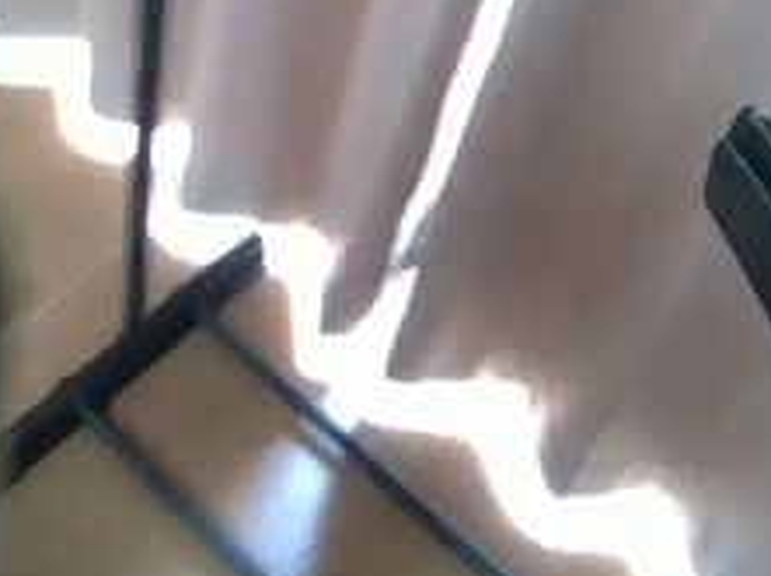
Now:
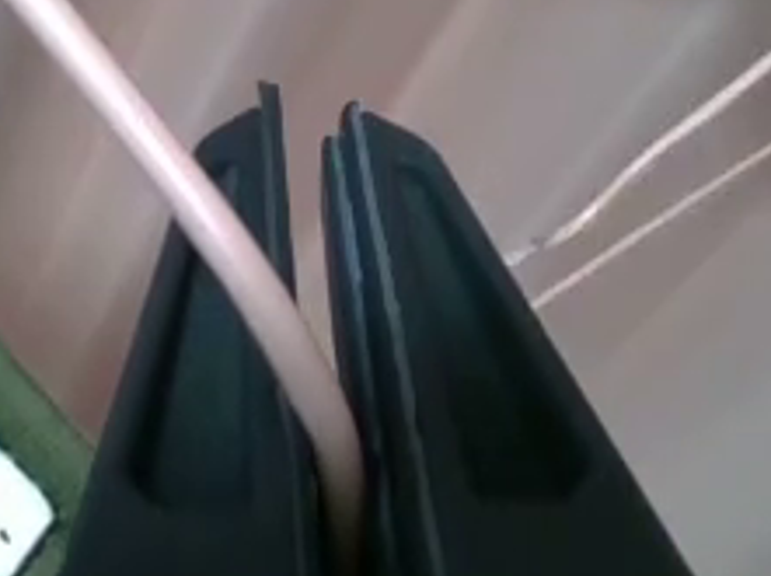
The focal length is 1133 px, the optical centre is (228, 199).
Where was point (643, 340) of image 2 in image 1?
out of view
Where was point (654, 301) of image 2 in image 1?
out of view
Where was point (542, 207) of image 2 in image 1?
out of view
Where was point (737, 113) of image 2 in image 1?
out of view
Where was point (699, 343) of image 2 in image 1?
out of view
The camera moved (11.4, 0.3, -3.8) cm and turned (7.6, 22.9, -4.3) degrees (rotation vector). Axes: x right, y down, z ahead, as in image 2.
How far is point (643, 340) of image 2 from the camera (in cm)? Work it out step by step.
In image 1: out of view, so can't triangulate
Depth ≈ 63.0 cm
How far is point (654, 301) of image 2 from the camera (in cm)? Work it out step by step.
In image 1: out of view, so can't triangulate
Depth ≈ 61.8 cm
